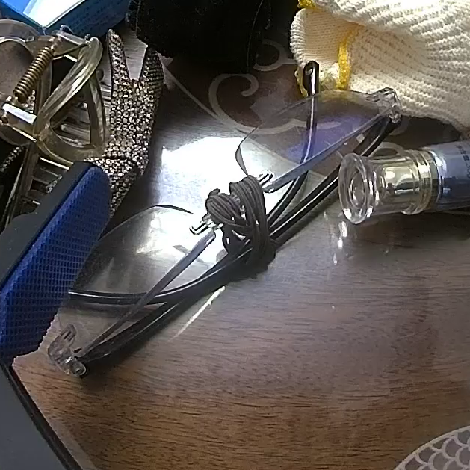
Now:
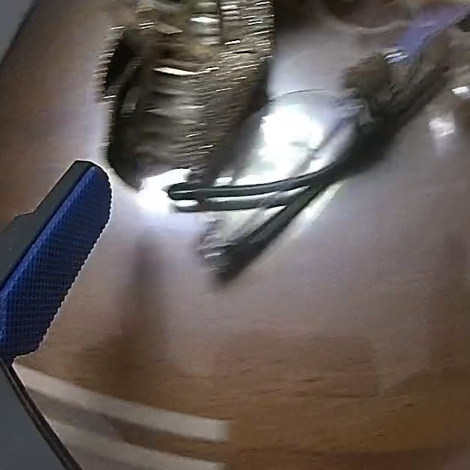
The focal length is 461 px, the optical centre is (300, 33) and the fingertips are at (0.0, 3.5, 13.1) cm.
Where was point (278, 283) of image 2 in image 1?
[135, 390]
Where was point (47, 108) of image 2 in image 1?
out of view
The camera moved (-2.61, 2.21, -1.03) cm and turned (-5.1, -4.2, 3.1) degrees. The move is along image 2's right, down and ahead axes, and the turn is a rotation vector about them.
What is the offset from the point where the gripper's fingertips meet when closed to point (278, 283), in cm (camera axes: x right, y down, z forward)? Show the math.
In image 1: (135, 390)
Lens distortion: too large to triangulate
Depth by eye ~ 11.4 cm
Right of the camera ~ -0.6 cm
Down from the camera ~ 6.9 cm
Offset = (right, down, depth) - fingertips = (-0.6, 6.9, 11.4) - (0.0, 3.5, 13.1) = (-0.6, 3.4, -1.7) cm
Between the fingers? no
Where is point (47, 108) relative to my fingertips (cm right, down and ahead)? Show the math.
In image 1: out of view, so can't triangulate
Depth by eye ~ 15.1 cm
Right of the camera ~ -9.4 cm
Down from the camera ~ 2.8 cm
Offset = (right, down, depth) - fingertips = (-9.4, 2.8, 15.1) - (0.0, 3.5, 13.1) = (-9.4, -0.7, 2.0) cm
Between the fingers? no
